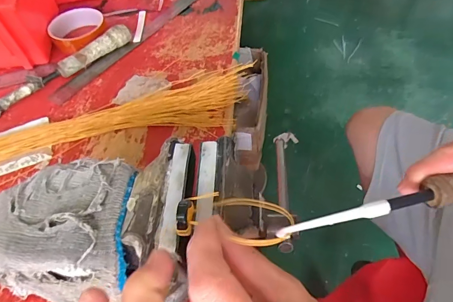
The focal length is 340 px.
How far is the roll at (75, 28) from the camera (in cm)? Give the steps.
Edge pixels: (53, 43), (98, 10)
Physical size ≈ 9.0 cm
Size in pixels = sqrt((98 - 53)^2 + (43 - 10)^2) = 56 px
Distance from the camera = focal length * physical size / size in pixels = 340 * 9.0 / 56 = 54.6 cm
